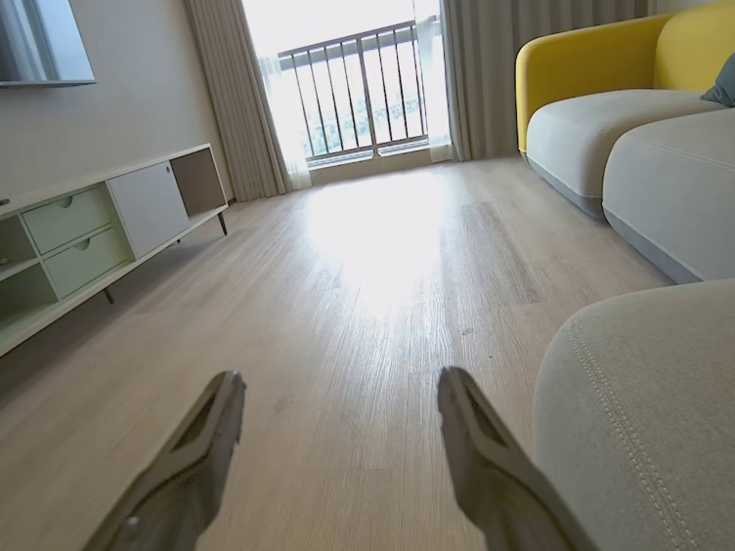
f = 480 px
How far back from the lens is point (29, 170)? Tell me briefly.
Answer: The image puts point (29, 170) at a depth of 1.79 meters.
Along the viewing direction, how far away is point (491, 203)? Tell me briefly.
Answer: The distance from the camera to point (491, 203) is 2.18 meters.
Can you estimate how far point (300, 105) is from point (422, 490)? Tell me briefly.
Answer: The straight-line distance between point (422, 490) and point (300, 105) is 3.20 meters.
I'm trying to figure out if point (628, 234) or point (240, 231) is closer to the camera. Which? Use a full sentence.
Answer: Measured from the camera, the closer of point (628, 234) and point (240, 231) is point (628, 234).
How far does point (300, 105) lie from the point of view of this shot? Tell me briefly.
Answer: The distance from the camera to point (300, 105) is 3.48 meters.
